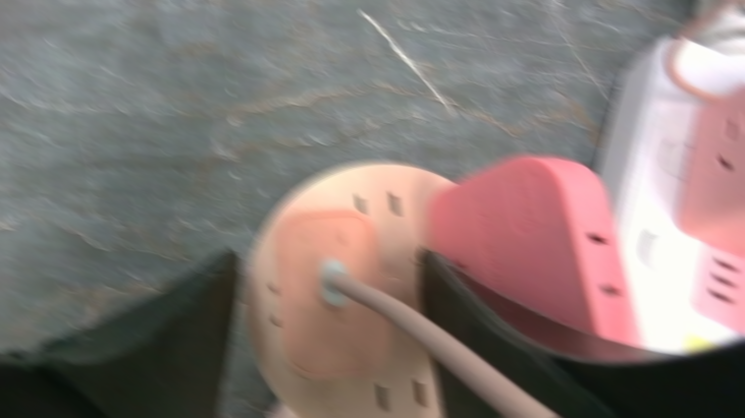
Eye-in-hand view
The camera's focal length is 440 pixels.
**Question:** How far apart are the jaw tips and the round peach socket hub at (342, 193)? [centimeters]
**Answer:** Approximately 2.4 cm.

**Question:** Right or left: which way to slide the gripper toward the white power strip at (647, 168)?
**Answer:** Right, I think.

